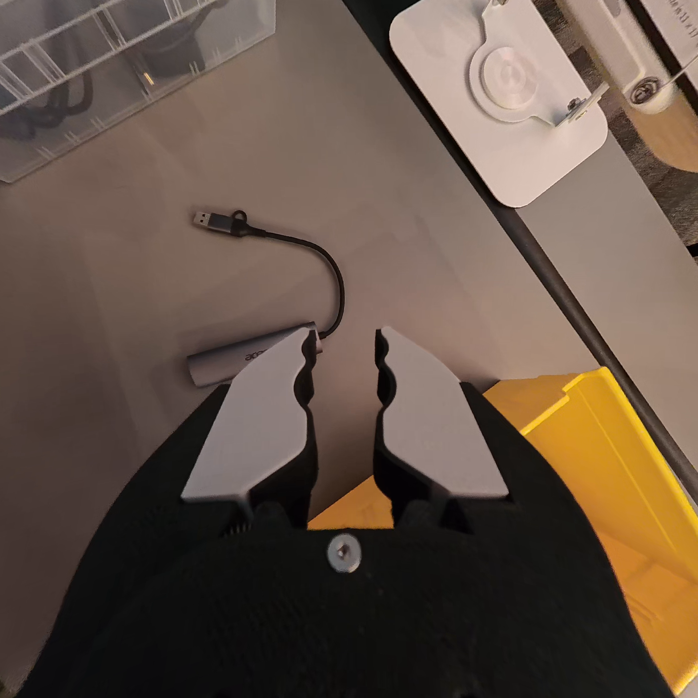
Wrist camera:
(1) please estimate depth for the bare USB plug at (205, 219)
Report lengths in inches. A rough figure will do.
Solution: 10 inches
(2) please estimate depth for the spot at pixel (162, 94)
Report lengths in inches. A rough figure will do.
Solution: 10 inches
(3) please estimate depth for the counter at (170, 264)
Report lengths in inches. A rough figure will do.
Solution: 10 inches
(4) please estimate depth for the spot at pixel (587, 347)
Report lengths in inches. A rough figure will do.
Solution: 12 inches
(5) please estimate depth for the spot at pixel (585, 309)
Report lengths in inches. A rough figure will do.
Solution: 12 inches
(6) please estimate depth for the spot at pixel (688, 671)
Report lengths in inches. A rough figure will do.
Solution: 8 inches
